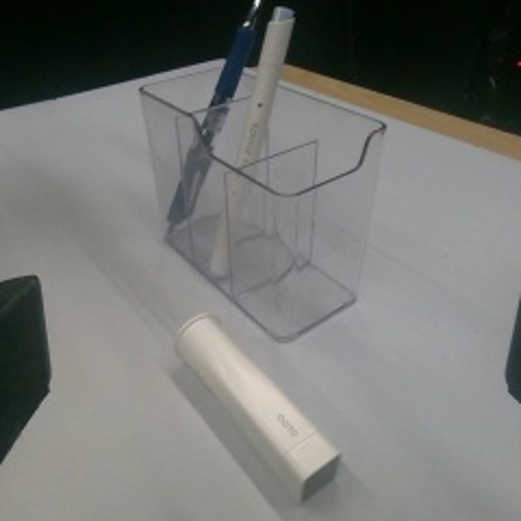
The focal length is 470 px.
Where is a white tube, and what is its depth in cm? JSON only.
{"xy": [255, 402], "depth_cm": 18.9}
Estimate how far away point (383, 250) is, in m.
0.302
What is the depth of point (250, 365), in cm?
20.2
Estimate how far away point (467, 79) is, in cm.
163.5
